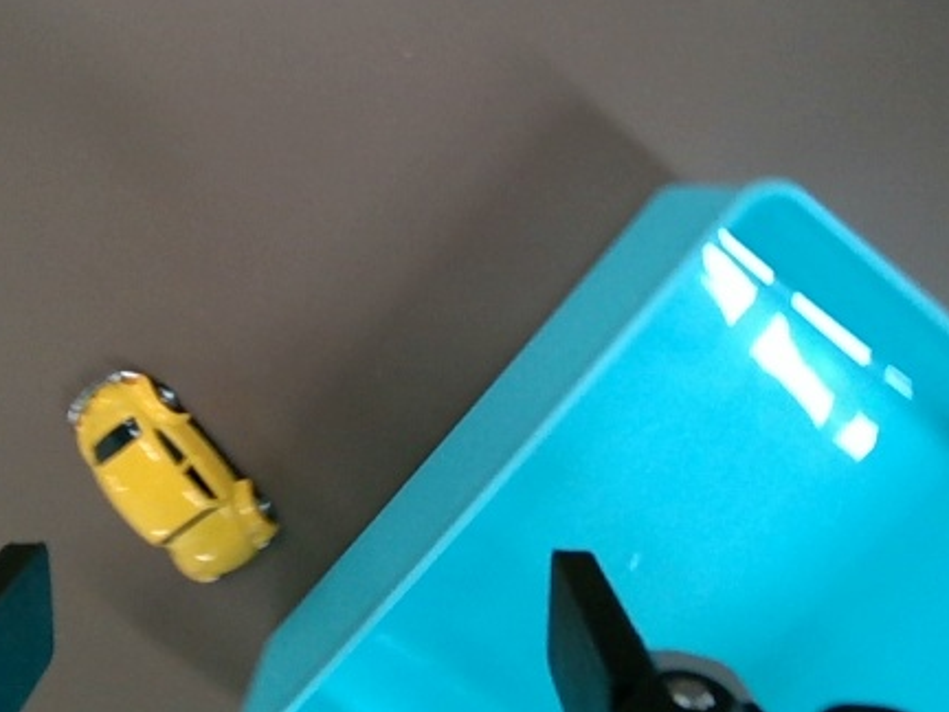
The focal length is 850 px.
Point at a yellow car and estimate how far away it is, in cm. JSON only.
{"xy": [161, 473], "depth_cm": 37.0}
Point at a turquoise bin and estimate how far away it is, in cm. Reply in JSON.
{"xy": [805, 475], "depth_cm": 39.9}
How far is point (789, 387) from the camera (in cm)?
39.2
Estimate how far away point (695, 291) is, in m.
0.384
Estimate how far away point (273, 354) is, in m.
0.392
